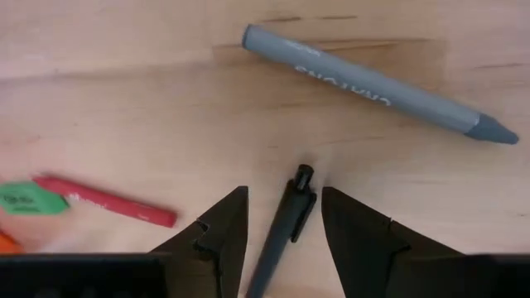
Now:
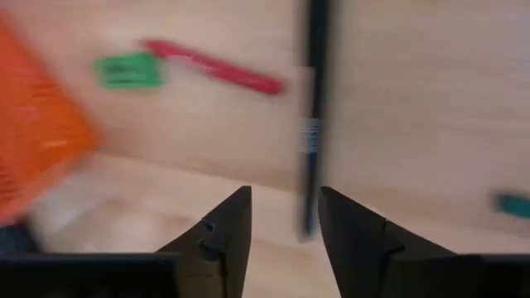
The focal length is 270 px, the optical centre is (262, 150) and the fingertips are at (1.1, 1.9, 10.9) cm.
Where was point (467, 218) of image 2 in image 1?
out of view
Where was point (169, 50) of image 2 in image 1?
[62, 186]
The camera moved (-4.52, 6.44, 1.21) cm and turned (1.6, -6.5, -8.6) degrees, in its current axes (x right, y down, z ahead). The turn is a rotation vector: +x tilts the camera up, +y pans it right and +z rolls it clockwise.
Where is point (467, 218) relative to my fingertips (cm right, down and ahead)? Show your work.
Match in image 1: out of view, so can't triangulate
Depth ≈ 12.4 cm
Right of the camera = (x − centre x) × depth ÷ focal length = (467 − 262) × 12.4 ÷ 270 = 9.4 cm
Down from the camera = (y − centre y) × depth ÷ focal length = (218 − 150) × 12.4 ÷ 270 = 3.1 cm
Offset = (right, down, depth) − fingertips = (9.4, 3.1, 12.4) − (1.1, 1.9, 10.9) = (8.3, 1.2, 1.5) cm
Between the fingers? no
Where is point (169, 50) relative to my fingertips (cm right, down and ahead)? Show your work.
Match in image 1: (62, 186)
Lens distortion: small
Corrected for the turn = (62, 186) rotated by (-1.6, 6.5, 8.6) degrees = (102, 165)
Parallax in y = 165 − 50 = 115 px
Pixels from centre = 165 − 150 = 15 px
Depth = (focal length × move down − pixels from centre × move ahead) ÷ parallax = (270 × 6.44 − 15 × 1.21) ÷ 115 = (1738.8 − 18.15) ÷ 115 = 1720.65 ÷ 115 = 15.0 cm
Right of the camera = (x − centre x) × depth ÷ focal length = (169 − 262) × 15.0 ÷ 270 = -5.2 cm
Down from the camera = (y − centre y) × depth ÷ focal length = (50 − 150) × 15.0 ÷ 270 = -5.6 cm
Offset = (right, down, depth) − fingertips = (-5.2, -5.6, 15.0) − (1.1, 1.9, 10.9) = (-6.3, -7.5, 4.1) cm
Between the fingers? no
